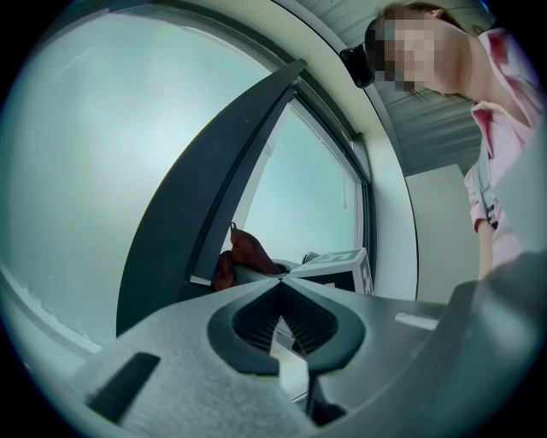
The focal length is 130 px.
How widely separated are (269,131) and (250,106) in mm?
82

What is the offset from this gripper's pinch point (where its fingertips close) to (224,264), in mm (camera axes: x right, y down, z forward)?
(-92, 26, 85)

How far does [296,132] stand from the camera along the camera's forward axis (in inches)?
21.10

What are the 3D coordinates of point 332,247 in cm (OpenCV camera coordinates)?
(26.4, 14.6, 56.1)

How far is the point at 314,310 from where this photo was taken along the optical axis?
0.07 metres

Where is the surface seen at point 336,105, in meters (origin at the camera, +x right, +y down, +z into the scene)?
(0.582, -1.066, 0.954)

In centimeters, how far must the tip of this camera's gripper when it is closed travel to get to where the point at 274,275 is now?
8.3

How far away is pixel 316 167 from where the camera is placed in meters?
0.58

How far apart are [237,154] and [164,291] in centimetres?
23.5

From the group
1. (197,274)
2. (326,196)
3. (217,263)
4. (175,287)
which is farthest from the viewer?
(326,196)

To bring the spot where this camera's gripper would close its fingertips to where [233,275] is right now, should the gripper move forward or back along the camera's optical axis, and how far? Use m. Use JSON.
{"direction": "forward", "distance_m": 0.084}

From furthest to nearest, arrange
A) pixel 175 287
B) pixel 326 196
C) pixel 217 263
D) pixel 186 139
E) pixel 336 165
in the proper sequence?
pixel 336 165 > pixel 326 196 > pixel 186 139 > pixel 217 263 > pixel 175 287

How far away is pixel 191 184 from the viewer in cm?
16.0

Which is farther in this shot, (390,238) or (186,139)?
(390,238)

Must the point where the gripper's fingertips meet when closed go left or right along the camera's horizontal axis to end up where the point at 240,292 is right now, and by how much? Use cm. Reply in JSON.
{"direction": "left", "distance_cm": 3.3}

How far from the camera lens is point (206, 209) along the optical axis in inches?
6.68

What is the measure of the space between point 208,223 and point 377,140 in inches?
59.52

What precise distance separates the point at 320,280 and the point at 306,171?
0.49 metres

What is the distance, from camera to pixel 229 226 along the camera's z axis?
0.21m

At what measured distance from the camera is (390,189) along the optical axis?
75.4 cm

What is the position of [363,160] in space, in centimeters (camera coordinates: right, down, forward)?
(78.4, -49.9, 97.5)

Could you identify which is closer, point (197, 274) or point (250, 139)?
point (197, 274)

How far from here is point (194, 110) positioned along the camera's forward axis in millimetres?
257

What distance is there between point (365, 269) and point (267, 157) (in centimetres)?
39.8

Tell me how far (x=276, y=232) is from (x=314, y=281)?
0.27 m

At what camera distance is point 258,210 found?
356mm

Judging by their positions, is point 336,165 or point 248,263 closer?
point 248,263
